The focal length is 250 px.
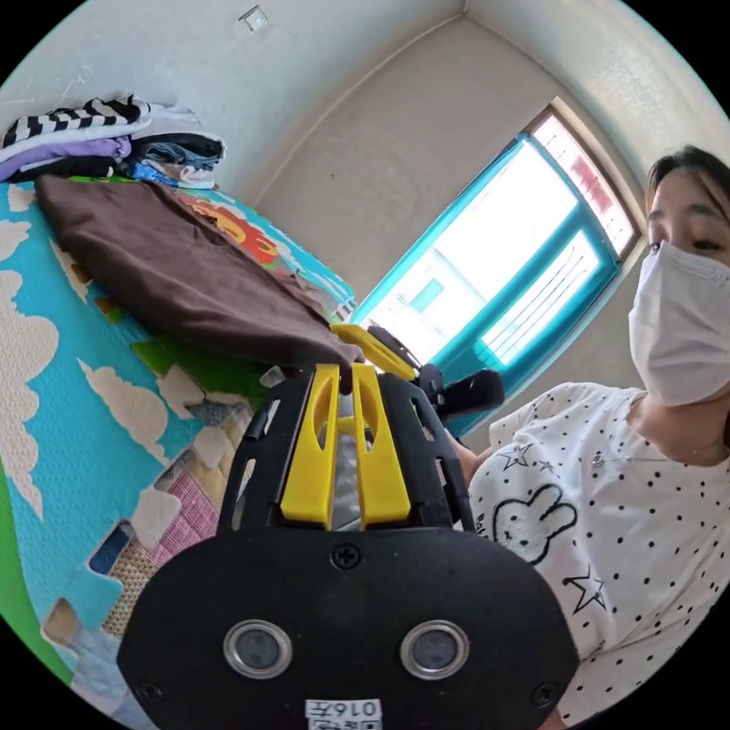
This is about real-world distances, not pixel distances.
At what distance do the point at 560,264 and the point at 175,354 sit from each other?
308.0 centimetres

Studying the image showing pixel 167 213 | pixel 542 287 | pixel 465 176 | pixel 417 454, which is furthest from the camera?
pixel 542 287

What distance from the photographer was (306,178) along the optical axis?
1799 millimetres

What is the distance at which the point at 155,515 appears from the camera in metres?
0.136

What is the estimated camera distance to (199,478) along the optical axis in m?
0.206

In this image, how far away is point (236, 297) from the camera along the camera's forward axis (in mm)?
385

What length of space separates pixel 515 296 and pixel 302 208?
220.0 cm

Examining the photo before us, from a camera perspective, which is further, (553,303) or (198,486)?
(553,303)

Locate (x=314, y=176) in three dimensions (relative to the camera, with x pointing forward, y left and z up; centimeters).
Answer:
(178.8, 42.9, 167.3)

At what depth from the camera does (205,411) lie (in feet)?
0.795

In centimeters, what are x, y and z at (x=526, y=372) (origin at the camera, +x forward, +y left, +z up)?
(251.3, -185.7, -9.9)

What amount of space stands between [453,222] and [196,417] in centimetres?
240.0

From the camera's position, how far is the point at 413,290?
235.9 centimetres

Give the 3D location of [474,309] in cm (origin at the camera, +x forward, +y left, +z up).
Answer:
(236.8, -112.5, 56.2)

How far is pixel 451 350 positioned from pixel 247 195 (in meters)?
2.438

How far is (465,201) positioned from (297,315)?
6.877ft

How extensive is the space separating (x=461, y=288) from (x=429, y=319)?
45.2 centimetres

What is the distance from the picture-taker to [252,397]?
30.0 centimetres

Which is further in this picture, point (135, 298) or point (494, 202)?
point (494, 202)

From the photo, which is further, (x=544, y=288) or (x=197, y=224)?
(x=544, y=288)

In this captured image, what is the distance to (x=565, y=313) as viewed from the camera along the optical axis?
7.170 ft

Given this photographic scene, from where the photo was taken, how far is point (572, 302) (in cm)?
212.8

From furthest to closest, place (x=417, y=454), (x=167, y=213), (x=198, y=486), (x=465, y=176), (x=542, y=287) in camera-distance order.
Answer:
(x=542, y=287) → (x=465, y=176) → (x=167, y=213) → (x=198, y=486) → (x=417, y=454)
